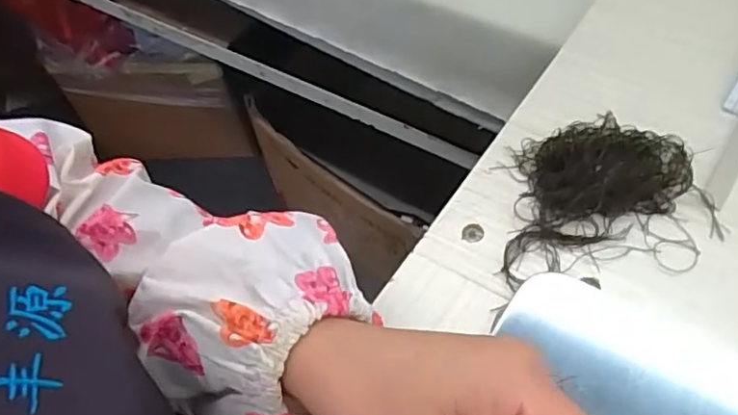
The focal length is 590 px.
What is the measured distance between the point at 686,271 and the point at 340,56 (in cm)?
46.2

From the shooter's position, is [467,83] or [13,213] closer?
[13,213]

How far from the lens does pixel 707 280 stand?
0.949 feet

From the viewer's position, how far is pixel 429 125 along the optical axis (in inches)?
28.66

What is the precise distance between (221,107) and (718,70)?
1.145 m

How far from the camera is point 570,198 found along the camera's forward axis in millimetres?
314

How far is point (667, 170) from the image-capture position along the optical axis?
1.063 feet

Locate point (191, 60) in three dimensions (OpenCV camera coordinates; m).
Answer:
(-0.368, -0.307, 1.289)

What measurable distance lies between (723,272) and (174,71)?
1.231m

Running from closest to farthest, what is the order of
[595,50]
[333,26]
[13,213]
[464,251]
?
[13,213]
[464,251]
[595,50]
[333,26]

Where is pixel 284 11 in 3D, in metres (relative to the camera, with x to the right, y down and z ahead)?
(-0.089, -0.211, 0.658)

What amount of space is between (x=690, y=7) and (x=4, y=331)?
461mm

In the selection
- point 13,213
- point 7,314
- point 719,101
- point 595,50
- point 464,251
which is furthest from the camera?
point 595,50

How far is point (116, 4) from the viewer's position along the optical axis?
3.198ft

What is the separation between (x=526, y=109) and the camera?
0.378 m

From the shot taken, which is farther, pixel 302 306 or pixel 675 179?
pixel 675 179

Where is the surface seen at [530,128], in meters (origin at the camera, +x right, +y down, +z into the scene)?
(0.101, -0.049, 0.362)

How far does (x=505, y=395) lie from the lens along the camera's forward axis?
0.177m

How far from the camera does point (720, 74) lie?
376 mm

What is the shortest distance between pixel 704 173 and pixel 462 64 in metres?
0.277

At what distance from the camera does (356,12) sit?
578 mm

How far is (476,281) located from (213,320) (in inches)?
5.68
